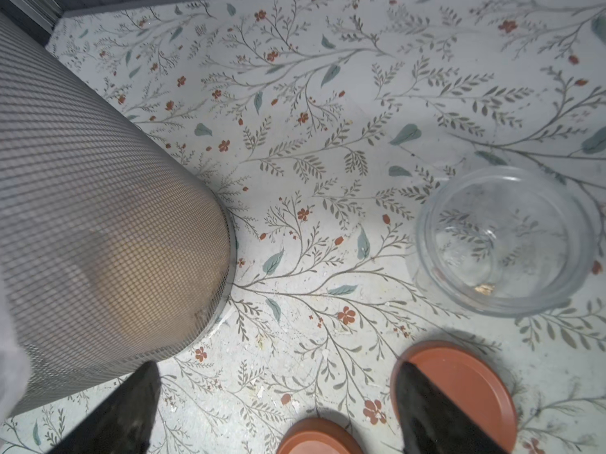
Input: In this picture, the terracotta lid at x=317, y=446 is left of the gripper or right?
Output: Right.
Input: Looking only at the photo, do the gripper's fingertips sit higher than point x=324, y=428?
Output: Yes.
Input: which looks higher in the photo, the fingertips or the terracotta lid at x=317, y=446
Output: The fingertips are higher in the photo.
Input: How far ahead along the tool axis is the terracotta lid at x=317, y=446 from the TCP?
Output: About 65 mm along the axis.
